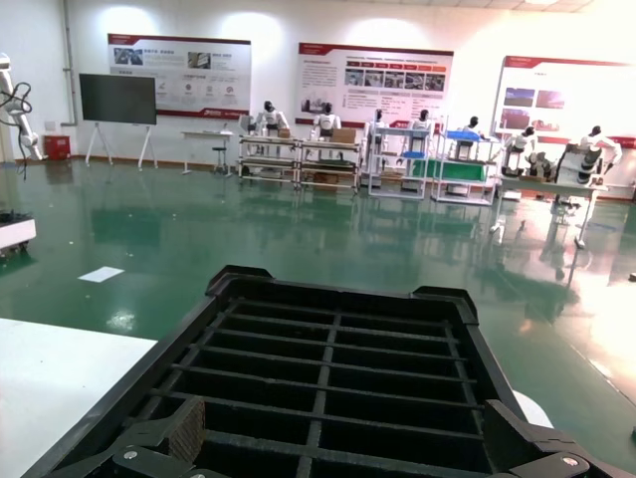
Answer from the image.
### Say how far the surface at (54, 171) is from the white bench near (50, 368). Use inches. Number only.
268.3

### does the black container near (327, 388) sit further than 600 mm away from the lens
no

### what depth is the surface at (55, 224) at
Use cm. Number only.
369.1

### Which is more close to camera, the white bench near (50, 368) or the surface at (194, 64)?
white bench near (50, 368)

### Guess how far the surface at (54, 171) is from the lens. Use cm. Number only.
610.9

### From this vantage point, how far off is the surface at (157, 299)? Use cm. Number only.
243.2

